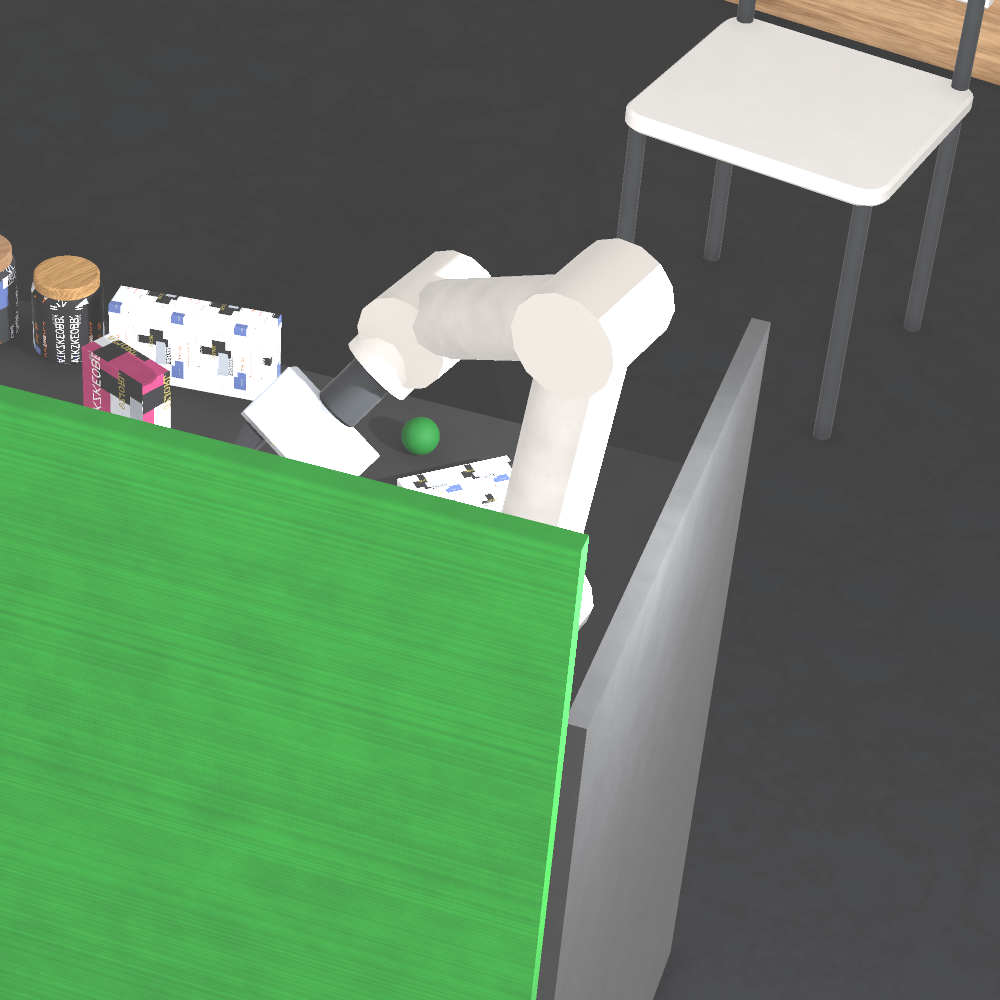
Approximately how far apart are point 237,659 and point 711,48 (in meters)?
2.264

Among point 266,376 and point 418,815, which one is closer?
point 418,815

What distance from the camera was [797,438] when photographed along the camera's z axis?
4076mm

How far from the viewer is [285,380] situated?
234.4 cm

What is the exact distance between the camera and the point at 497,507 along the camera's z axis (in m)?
2.613

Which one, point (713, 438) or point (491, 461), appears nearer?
point (713, 438)

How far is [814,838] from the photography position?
11.026 ft

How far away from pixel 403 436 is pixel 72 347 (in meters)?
0.386

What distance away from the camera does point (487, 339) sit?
214.7 centimetres

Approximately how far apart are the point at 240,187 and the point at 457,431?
75.86 inches

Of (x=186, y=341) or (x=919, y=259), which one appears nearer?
(x=186, y=341)

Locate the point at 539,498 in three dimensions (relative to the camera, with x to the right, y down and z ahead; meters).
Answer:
(0.033, -0.001, 2.111)

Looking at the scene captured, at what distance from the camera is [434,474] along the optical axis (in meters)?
2.634

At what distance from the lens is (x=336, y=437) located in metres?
2.340

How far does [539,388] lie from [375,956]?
0.552 metres

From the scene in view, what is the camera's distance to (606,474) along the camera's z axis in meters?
2.711

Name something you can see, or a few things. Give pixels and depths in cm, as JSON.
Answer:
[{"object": "ball", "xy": [420, 435], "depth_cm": 268.8}, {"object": "box", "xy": [200, 340], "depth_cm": 273.9}]

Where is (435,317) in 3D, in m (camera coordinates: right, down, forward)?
(-0.056, -0.160, 2.238)
